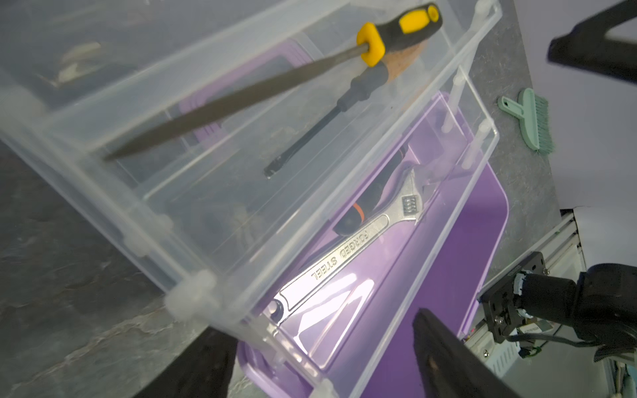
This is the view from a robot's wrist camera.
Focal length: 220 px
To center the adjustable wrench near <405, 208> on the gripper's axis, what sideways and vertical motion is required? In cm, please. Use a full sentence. The in-plane displacement from the gripper axis to the adjustable wrench near <405, 208> amounts to 10.6 centimeters right and 4.9 centimeters down.
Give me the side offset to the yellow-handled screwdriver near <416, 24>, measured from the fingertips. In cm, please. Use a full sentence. Taken left-right from the claw, the yellow-handled screwdriver near <416, 24> is located 5.2 centimeters right.
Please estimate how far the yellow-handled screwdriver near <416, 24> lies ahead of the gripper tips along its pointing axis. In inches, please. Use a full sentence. For the fingertips to be even with the yellow-handled screwdriver near <416, 24>, the arm must advance 3.3 inches.
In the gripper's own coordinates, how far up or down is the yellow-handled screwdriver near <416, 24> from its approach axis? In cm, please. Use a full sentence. The up/down offset of the yellow-handled screwdriver near <416, 24> from the tool axis, in the gripper frame, is 11.1 centimeters up.
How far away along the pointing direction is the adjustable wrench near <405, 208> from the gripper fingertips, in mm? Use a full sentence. The approach-axis offset between the TCP and the adjustable wrench near <405, 208> is 178 millimeters.
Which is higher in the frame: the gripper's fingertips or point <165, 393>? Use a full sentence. In the frame, the gripper's fingertips appear higher than point <165, 393>.
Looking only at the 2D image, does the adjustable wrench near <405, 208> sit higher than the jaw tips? Yes.
